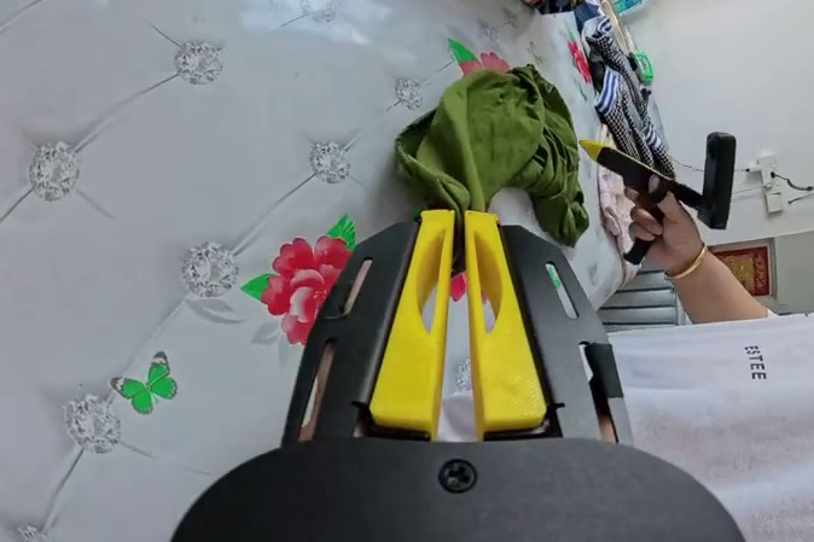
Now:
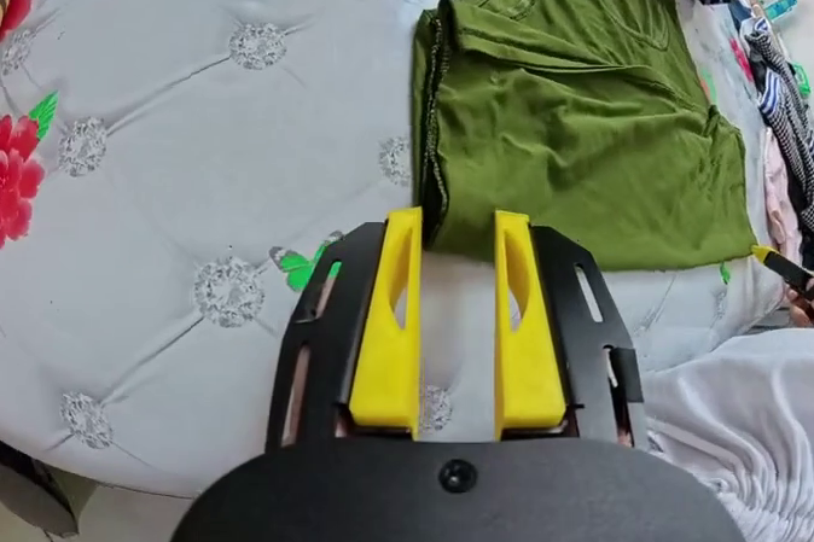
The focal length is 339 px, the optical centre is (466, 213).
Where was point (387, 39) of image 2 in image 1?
[177, 133]
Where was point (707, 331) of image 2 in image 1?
hidden
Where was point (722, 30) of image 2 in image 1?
[562, 35]
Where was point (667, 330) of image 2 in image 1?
hidden
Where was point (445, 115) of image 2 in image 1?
moved
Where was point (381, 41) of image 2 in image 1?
[171, 137]
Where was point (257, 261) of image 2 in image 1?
[106, 390]
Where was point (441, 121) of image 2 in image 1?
moved
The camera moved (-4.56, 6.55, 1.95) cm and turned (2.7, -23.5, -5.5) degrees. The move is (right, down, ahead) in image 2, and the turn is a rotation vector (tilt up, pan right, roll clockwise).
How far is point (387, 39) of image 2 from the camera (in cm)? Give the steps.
Same point in image 1: (177, 133)
Lens distortion: too large to triangulate
Depth by eye ≈ 21.9 cm
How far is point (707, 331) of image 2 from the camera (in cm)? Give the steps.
Same point in image 1: hidden, so can't triangulate
Depth by eye ≈ 35.5 cm
